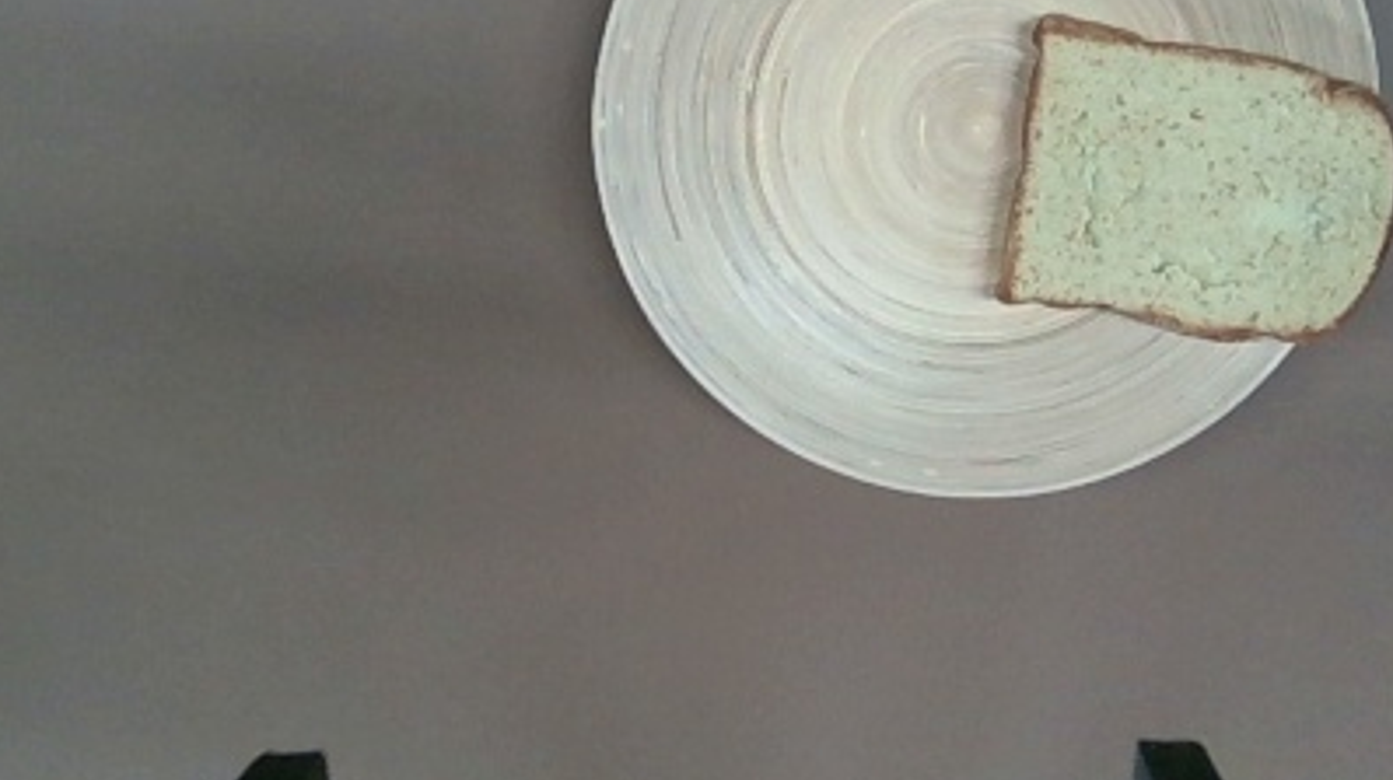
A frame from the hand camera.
- When the brown crust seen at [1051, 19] is dragged toward the photo's centre, which side of it trails, left or right?
- Right.
- Does hugging the right side of the frame give less or more clearance from the brown crust than hugging the left side?
- Less.
